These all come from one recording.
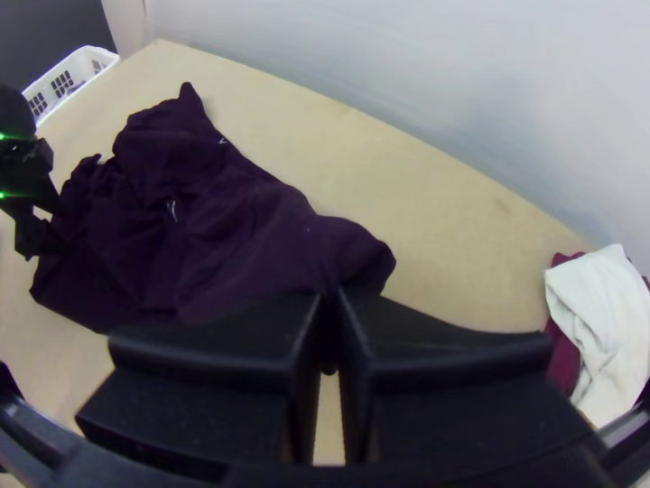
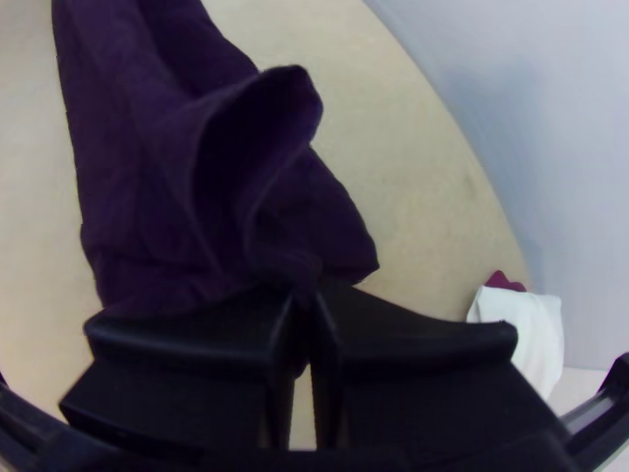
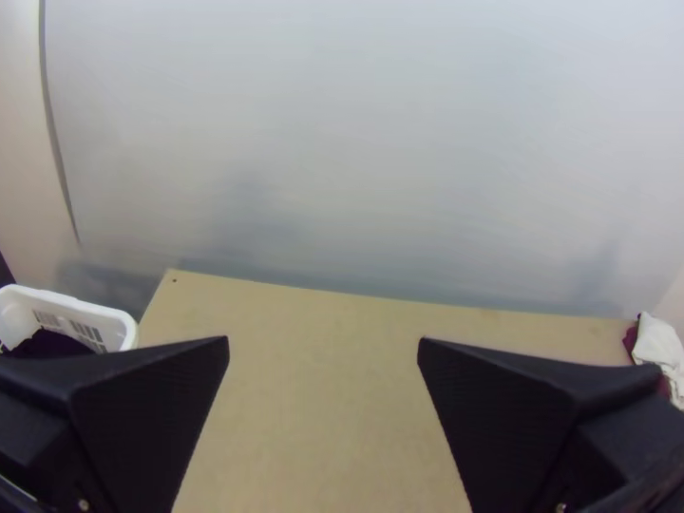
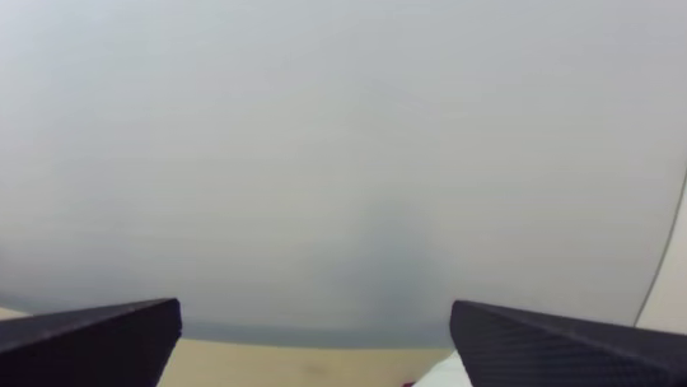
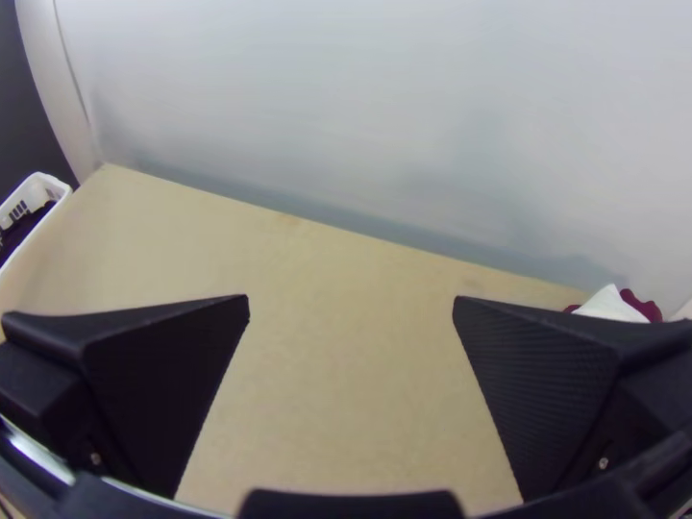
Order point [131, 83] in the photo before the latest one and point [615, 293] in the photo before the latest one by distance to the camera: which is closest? point [131, 83] in the photo before the latest one
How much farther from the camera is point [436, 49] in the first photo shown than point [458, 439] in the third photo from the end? 13.6 inches
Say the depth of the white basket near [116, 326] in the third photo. 16.6 inches
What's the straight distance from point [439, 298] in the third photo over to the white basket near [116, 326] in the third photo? 25.9 inches
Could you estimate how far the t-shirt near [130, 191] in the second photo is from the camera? 7.2 inches
